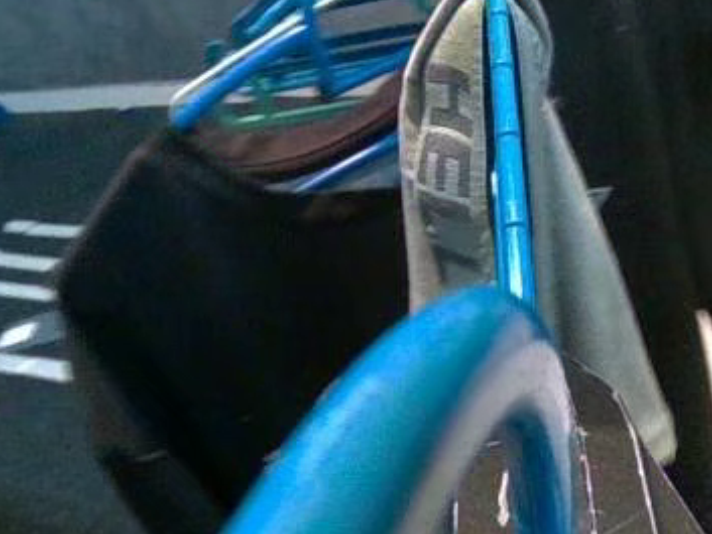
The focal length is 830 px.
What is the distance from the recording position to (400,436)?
0.062 m

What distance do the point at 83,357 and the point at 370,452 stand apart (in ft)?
1.211

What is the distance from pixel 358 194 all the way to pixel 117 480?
201 millimetres

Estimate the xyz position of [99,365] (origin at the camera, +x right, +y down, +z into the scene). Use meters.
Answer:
(-0.121, 0.047, 0.407)

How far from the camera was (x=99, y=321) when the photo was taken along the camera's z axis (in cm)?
39.7

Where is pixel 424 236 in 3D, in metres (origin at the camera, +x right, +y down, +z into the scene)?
(0.015, -0.007, 0.181)

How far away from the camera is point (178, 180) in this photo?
1.195ft

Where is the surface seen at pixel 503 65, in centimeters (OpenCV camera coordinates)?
(2.9, -4.0, 15.9)

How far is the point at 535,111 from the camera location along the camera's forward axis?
0.537ft

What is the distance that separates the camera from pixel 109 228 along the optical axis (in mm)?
375

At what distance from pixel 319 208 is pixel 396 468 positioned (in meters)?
0.307

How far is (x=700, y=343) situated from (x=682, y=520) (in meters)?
0.471

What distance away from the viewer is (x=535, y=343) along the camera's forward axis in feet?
0.204

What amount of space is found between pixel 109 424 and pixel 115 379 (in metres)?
0.025

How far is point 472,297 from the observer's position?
6.4cm

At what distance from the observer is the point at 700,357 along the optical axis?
0.507m

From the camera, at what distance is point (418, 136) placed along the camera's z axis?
175 mm
